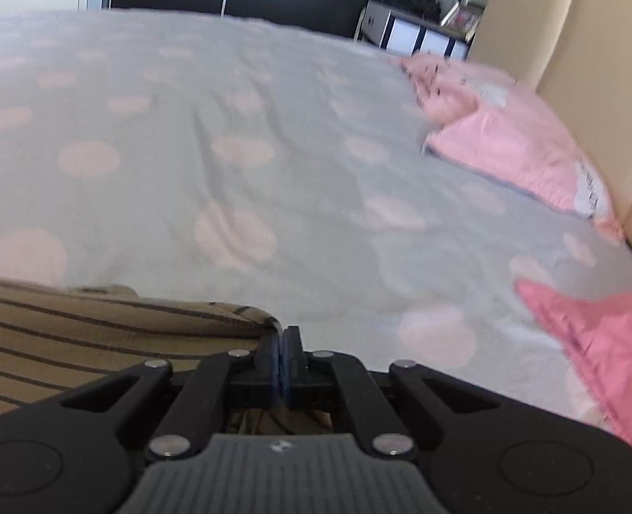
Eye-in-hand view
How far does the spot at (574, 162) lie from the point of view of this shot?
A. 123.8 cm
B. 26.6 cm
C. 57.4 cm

C

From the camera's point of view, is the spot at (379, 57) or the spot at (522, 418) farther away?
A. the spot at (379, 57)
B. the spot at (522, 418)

A

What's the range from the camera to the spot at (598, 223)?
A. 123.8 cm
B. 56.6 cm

B

